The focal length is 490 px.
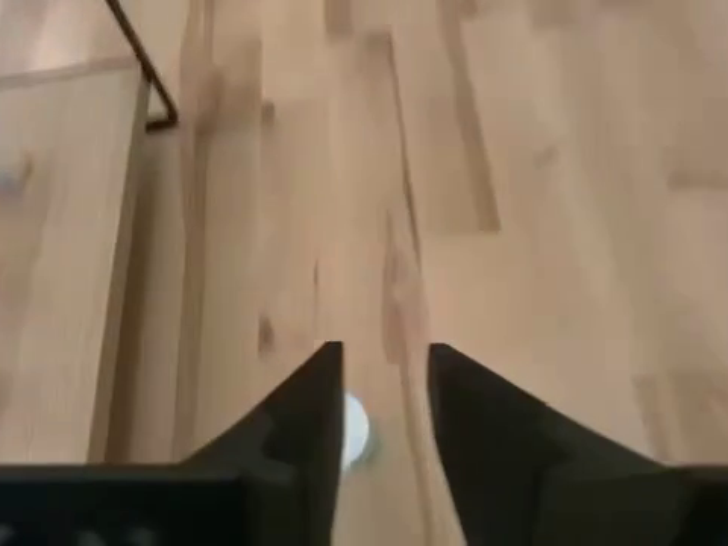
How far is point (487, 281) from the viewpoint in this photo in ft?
0.829

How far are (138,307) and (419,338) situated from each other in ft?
0.507

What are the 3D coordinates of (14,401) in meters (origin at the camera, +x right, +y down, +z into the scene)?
(-0.153, 0.056, 0.206)

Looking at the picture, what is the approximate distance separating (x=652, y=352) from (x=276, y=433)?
0.726 feet

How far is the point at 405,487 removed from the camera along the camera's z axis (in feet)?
0.719

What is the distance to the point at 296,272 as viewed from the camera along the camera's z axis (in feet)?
0.872

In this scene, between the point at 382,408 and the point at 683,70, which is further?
the point at 683,70

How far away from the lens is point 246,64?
32.8 cm

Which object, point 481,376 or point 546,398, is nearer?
point 481,376

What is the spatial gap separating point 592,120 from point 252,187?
19.8cm

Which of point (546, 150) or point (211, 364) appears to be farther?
point (546, 150)

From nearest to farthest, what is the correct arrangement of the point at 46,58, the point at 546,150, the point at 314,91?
the point at 546,150, the point at 314,91, the point at 46,58

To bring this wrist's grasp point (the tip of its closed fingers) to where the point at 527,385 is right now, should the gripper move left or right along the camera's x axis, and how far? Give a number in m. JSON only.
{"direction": "right", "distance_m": 0.070}

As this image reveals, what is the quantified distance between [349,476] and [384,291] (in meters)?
0.091

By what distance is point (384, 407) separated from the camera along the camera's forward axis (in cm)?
23.4

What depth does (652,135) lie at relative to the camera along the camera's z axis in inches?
10.81

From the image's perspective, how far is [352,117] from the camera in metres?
0.301

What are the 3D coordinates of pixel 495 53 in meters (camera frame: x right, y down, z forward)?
(0.081, -0.136, 0.308)

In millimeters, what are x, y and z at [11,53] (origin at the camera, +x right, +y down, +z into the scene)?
(-268, -166, 359)

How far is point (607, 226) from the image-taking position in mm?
257

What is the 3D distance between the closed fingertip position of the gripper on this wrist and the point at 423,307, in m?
0.143

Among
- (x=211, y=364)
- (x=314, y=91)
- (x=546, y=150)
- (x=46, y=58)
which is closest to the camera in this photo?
(x=211, y=364)

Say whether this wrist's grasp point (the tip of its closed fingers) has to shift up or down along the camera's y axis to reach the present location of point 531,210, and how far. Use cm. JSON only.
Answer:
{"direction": "up", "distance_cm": 5.4}

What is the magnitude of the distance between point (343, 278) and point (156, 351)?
4.19 inches

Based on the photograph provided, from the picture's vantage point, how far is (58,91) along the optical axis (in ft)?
0.902

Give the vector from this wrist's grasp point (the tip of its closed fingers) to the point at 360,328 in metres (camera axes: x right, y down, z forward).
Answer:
(-0.007, 0.008, 0.140)

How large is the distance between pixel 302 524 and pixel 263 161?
26.3 centimetres
